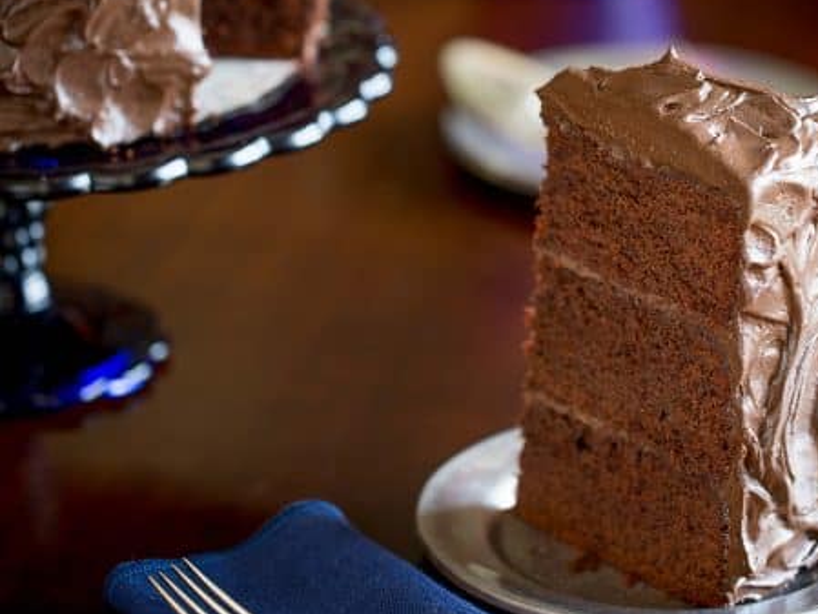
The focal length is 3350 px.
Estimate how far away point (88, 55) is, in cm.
95.5
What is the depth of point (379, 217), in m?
1.177
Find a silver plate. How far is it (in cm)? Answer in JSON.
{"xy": [636, 607], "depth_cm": 88.7}
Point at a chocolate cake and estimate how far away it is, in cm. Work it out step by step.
Location: (687, 332)
Edge pixels: (671, 53), (693, 600)
Span in pixels = √((693 - 671)² + (600 - 53)²) = 547 px
True span ≈ 14.4 cm
Distance from the camera = focal length × true span / span in pixels = 3350 × 14.4 / 547 = 88.2 cm
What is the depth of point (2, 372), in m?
1.036
